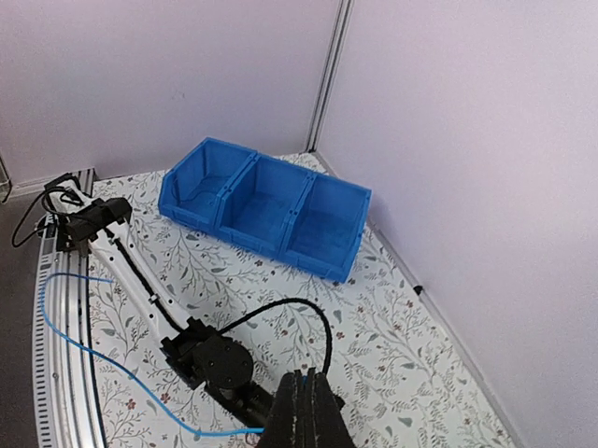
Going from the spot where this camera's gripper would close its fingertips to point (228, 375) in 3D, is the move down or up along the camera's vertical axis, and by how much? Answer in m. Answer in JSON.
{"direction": "down", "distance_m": 0.113}

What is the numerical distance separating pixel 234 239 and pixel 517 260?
578mm

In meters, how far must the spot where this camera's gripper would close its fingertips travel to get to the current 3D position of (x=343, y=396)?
0.499

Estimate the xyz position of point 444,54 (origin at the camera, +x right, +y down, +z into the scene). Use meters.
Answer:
(0.298, -0.346, 0.551)

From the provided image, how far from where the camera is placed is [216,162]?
2.774ft

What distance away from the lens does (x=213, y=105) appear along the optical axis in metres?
0.862

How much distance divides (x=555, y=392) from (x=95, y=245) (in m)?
0.810

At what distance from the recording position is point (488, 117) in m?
0.500

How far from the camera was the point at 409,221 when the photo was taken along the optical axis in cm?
75.1

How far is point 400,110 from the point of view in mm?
708

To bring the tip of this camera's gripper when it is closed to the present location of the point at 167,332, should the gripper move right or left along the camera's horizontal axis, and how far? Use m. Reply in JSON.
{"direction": "left", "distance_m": 0.174}

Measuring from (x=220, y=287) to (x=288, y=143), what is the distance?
612 millimetres

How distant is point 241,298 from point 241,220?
0.715ft

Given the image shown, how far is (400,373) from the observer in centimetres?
55.7

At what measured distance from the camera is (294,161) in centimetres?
101.2

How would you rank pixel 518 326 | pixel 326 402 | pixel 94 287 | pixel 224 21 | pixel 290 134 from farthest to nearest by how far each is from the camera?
pixel 290 134
pixel 224 21
pixel 94 287
pixel 518 326
pixel 326 402

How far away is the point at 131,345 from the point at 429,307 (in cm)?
64.8

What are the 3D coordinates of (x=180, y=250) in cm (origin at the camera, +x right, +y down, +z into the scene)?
(-26.7, 6.4, 67.7)

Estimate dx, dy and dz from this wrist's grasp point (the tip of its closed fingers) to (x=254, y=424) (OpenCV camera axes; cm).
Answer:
(-5.8, 19.8, 24.4)

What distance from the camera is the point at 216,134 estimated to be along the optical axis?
3.066ft

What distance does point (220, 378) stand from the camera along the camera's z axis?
30.6 centimetres

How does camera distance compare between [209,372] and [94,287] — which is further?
[94,287]

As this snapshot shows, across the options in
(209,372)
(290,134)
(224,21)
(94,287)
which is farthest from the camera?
(290,134)

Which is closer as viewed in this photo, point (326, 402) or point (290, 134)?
point (326, 402)

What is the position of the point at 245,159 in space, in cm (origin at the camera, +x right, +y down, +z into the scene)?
(-14.4, -16.4, 81.5)

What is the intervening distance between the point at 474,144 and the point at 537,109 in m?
0.154

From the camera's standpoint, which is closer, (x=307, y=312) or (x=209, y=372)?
(x=209, y=372)
